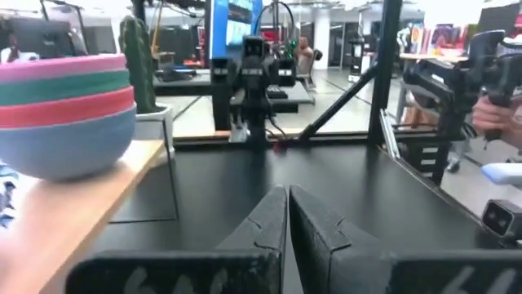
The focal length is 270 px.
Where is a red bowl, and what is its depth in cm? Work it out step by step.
Location: (80, 109)
Edges: (65, 100), (68, 122)
Size in pixels = √((68 - 65)² + (122 - 100)²) = 22 px
True size ≈ 2.1 cm
Distance from the camera = focal length × true size / size in pixels = 270 × 2.1 / 22 = 25.8 cm
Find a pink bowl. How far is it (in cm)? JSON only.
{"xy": [57, 68], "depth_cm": 22.9}
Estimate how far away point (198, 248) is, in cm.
40.7
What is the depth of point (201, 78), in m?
1.260
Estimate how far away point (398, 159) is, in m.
0.703
